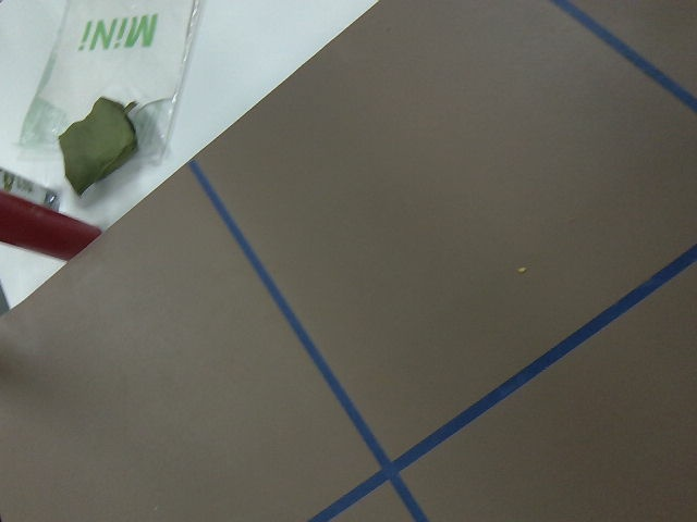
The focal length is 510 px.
In the comparison between the surface at (151, 458) and the surface at (660, 361), the closer to the camera is the surface at (660, 361).
The photo places the surface at (151, 338) at a depth of 54.1 centimeters.
Measured from the camera, the farther of the surface at (412, 426) and the surface at (74, 429) is the surface at (74, 429).
Seen from the camera, the surface at (256, 150) lies further off than the surface at (622, 363) by about 16.4 centimeters.
As the crow flies, the surface at (151, 338) to the surface at (412, 426) is 29.1 centimeters.
A string stretched from the surface at (256, 150) to the surface at (622, 363) would measure 41.0 centimeters.
